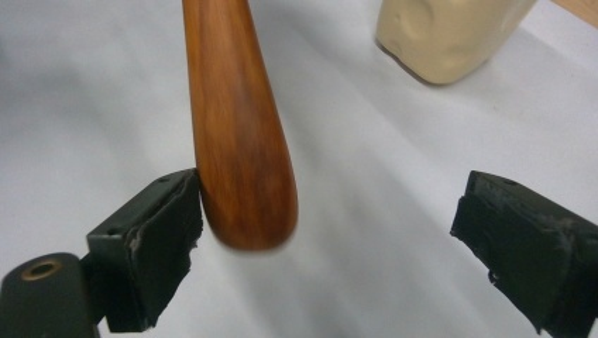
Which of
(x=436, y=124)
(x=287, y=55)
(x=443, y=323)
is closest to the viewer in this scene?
(x=443, y=323)

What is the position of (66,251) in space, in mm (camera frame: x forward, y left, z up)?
(176, 134, -48)

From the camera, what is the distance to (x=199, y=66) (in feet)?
0.295

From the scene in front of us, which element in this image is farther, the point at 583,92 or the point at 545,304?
the point at 583,92

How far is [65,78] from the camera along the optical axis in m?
0.236

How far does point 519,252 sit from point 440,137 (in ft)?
0.537

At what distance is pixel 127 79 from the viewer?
0.777ft

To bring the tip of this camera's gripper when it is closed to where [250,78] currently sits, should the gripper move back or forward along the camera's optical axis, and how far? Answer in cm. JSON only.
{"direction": "back", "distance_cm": 2.3}

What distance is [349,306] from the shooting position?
0.552ft

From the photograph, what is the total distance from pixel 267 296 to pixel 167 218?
0.371ft

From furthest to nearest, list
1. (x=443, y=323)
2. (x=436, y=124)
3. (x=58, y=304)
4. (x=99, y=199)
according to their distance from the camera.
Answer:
(x=436, y=124), (x=99, y=199), (x=443, y=323), (x=58, y=304)

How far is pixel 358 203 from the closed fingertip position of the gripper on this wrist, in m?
0.090

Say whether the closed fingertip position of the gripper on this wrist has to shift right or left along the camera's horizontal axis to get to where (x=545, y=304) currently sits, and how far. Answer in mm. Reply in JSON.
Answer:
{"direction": "right", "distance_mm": 44}

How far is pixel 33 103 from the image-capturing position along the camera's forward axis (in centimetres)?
22.4

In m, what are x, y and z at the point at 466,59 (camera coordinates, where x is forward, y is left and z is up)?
(0.215, -0.118, 0.077)

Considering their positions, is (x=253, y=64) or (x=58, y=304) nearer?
(x=58, y=304)

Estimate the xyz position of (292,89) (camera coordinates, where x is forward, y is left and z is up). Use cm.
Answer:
(23.7, 0.5, 6.1)

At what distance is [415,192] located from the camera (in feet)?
0.658

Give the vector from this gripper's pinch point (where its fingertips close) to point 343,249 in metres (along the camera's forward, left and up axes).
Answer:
(0.070, -0.018, -0.042)

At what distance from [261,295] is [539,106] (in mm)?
250

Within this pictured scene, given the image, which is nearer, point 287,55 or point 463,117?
point 463,117

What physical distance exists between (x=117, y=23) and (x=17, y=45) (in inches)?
3.08

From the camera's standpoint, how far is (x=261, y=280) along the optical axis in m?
0.173

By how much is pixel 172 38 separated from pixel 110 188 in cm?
13.9

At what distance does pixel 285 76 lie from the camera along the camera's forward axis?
0.243 meters

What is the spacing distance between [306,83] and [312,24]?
70mm

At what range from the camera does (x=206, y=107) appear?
0.090 m
